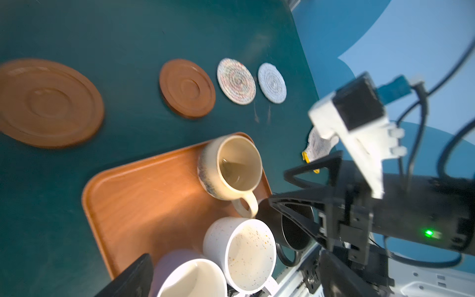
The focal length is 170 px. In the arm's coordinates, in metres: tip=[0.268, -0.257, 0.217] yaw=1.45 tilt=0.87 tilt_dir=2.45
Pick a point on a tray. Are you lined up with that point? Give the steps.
Tray: pixel (151, 210)
Where the gripper would land, going straight down: (163, 224)
Gap right in the image ≈ -0.020 m
Gap up in the image ≈ 0.020 m
Image right, in the arm's axes = (cos(yaw), sin(yaw)) = (cos(1.45), sin(1.45)) = (0.121, 0.993)
Image up, in the arm's axes = (-sin(yaw), cos(yaw)) = (-0.993, 0.121)
Move = gap right × image right + gap up × image up = -0.020 × (0.121, 0.993) + 0.020 × (-0.993, 0.121) = (-0.022, -0.017) m
Target = tip + move = (0.268, -0.257) + (-0.022, -0.017) = (0.246, -0.274) m
Length of the move = √((-0.022)² + (-0.017)²) = 0.028 m
Lined up (within 0.02 m)? 0.028 ≥ 0.02, so no
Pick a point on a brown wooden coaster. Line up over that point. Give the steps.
Brown wooden coaster: pixel (187, 88)
Where the gripper would land, going straight down: (163, 224)
Gap right in the image ≈ 0.021 m
Gap up in the image ≈ 0.229 m
Image right, in the arm's axes = (cos(yaw), sin(yaw)) = (cos(1.45), sin(1.45)) = (0.121, 0.993)
Image up, in the arm's axes = (-sin(yaw), cos(yaw)) = (-0.993, 0.121)
Move = gap right × image right + gap up × image up = 0.021 × (0.121, 0.993) + 0.229 × (-0.993, 0.121) = (-0.225, 0.049) m
Target = tip + move = (0.268, -0.257) + (-0.225, 0.049) = (0.043, -0.208) m
Length of the move = √((-0.225)² + 0.049²) = 0.230 m
Already lined up (within 0.02 m)? 0.230 ≥ 0.02, so no
